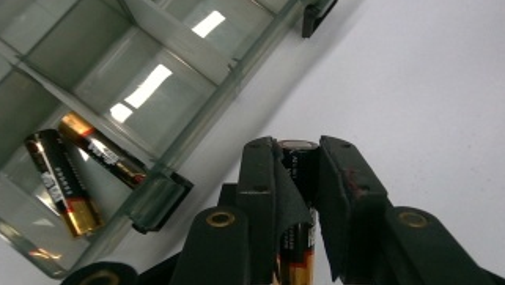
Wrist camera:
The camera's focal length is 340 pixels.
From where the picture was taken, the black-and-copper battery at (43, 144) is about 15 centimetres away.
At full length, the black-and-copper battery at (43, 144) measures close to 5 centimetres.
